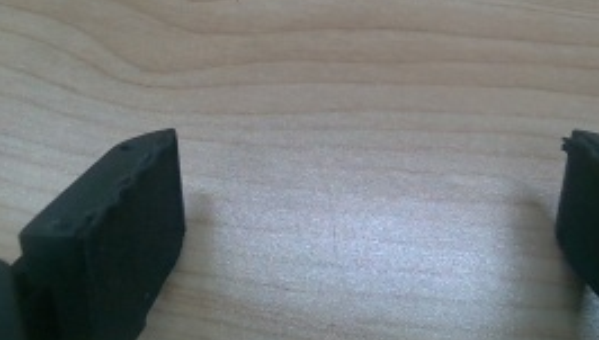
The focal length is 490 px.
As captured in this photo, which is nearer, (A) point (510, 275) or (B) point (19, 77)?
(A) point (510, 275)

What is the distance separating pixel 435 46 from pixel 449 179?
0.123 feet

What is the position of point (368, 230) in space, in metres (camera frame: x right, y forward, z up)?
(0.015, 0.106, -0.013)

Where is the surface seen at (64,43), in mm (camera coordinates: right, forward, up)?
(-62, 130, 33)

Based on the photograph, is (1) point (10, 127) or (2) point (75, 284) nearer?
(2) point (75, 284)

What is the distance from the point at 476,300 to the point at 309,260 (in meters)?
0.04

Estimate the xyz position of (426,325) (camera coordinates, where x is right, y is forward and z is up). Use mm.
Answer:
(25, 97, -30)

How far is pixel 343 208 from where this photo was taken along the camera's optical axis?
0.11 metres

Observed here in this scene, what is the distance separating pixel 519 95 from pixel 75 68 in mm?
112

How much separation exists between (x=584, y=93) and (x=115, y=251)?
111 mm

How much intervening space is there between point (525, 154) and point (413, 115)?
0.03 m

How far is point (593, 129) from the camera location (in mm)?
112

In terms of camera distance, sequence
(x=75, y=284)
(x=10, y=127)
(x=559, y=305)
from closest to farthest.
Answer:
1. (x=75, y=284)
2. (x=559, y=305)
3. (x=10, y=127)

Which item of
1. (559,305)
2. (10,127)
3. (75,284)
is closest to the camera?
(75,284)

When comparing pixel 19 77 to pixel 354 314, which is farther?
pixel 19 77

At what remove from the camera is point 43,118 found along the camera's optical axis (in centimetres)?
12.1

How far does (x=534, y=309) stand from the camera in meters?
0.10

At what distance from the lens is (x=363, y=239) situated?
4.13 inches

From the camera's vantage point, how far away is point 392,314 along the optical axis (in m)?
0.10

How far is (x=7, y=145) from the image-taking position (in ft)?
0.39

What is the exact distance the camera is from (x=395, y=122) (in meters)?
0.12

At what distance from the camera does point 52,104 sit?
122mm

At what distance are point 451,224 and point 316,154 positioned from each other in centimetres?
3.4
